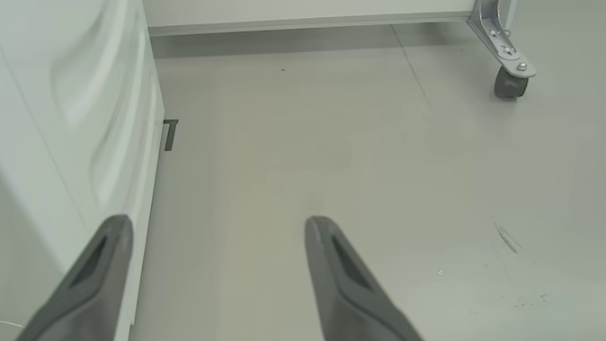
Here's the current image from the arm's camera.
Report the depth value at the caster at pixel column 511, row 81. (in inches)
Around 33.6 in.
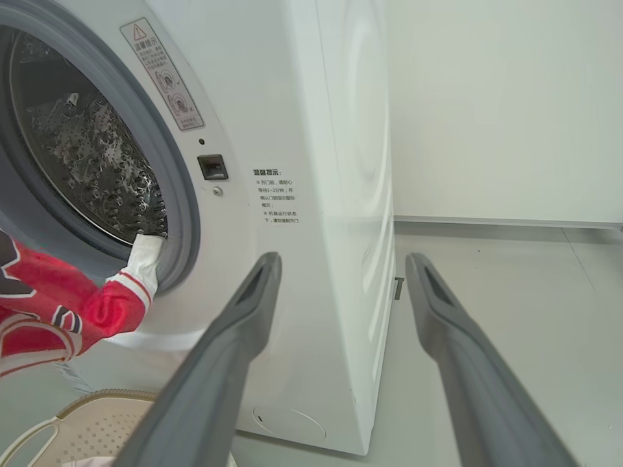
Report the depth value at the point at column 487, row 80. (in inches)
Around 28.7 in.
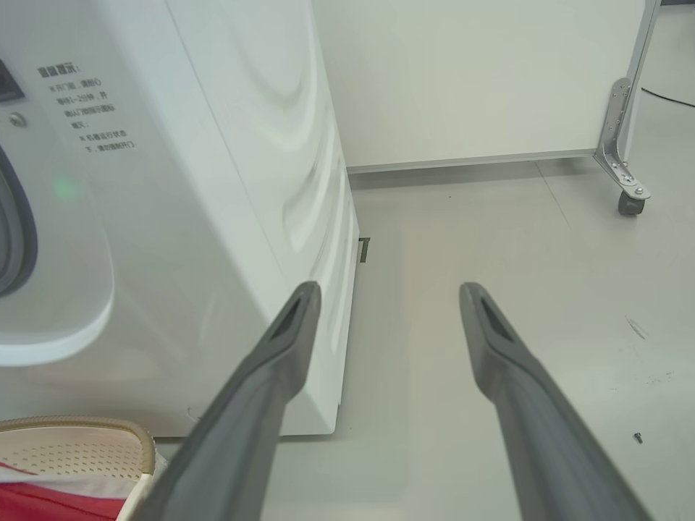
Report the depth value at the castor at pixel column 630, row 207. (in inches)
Around 28.6 in.
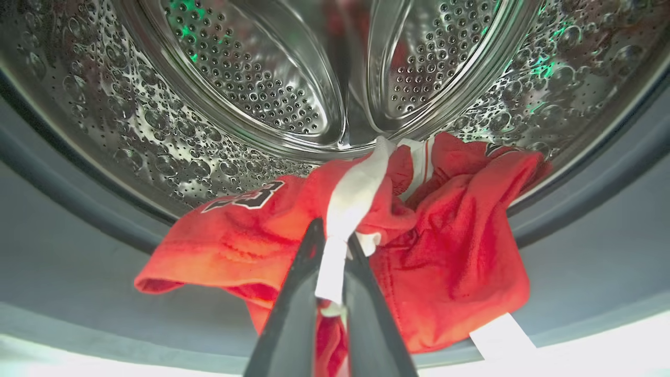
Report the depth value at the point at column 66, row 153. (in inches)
Around 5.2 in.
